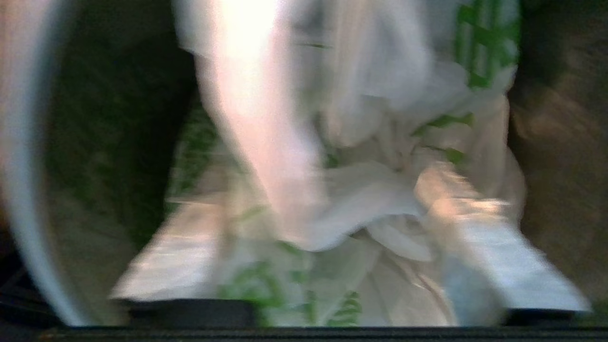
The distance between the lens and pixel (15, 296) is 30.2 cm.
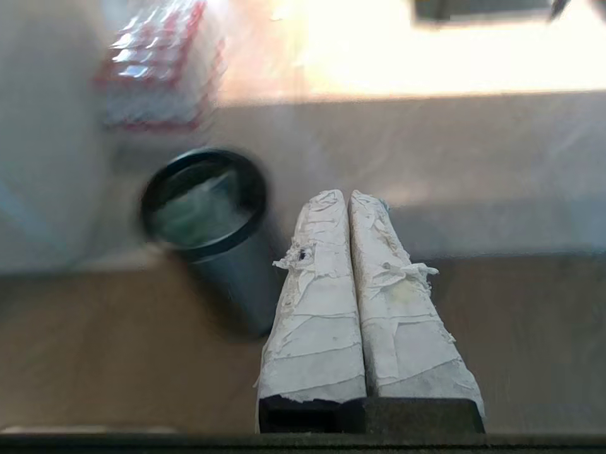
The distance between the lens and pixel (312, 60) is 131.6 cm.
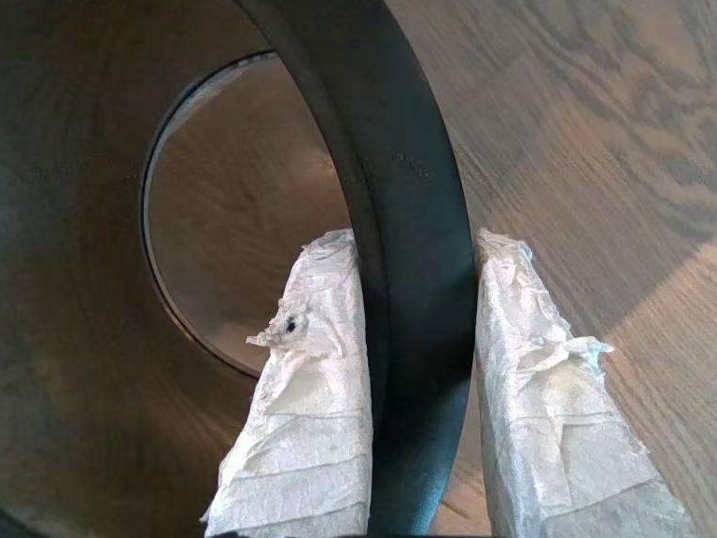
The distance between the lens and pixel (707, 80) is 54.8 cm.
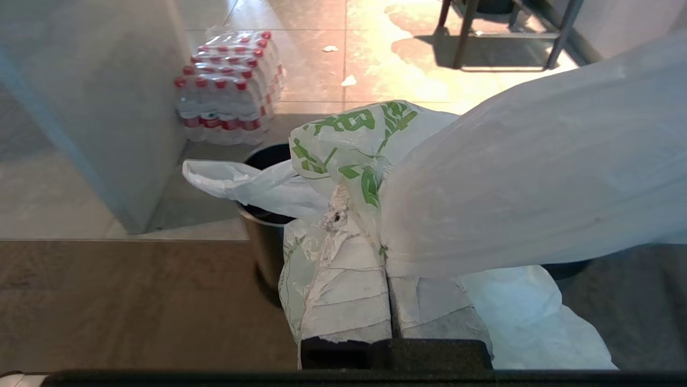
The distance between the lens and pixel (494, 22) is 177.9 cm.
